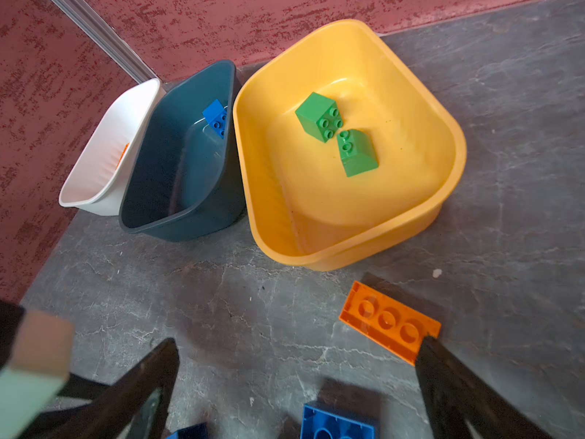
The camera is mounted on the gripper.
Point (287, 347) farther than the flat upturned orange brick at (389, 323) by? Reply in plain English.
by 3.7 centimetres

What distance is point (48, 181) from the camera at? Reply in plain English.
Its depth is about 52.1 centimetres.

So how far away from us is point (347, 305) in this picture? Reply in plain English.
Around 19.9 centimetres.

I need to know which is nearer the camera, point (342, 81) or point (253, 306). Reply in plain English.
Point (253, 306) sits closer.

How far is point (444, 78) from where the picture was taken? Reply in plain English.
I'd say 25.5 centimetres.

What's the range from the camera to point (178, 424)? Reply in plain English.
Looks like 23.5 centimetres.

